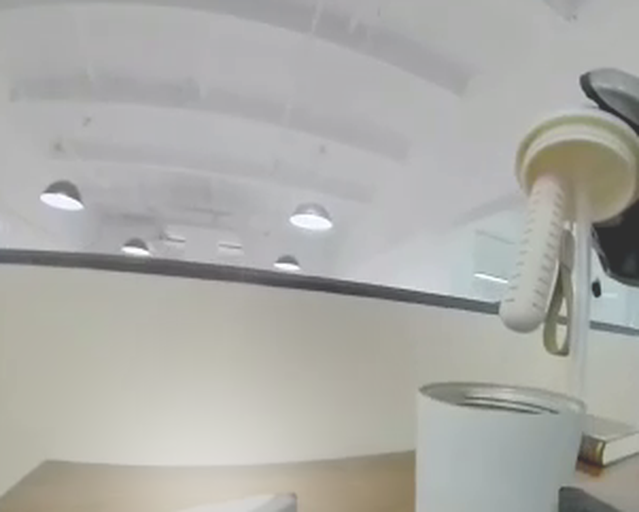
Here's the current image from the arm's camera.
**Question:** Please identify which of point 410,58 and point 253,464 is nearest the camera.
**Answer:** point 253,464

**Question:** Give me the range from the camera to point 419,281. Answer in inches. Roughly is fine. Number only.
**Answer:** 165

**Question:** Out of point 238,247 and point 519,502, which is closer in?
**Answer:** point 519,502

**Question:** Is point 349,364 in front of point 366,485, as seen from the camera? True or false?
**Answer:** false

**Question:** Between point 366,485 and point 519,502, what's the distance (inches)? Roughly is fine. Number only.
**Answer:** 13

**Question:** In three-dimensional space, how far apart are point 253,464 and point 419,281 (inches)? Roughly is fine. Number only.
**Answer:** 159

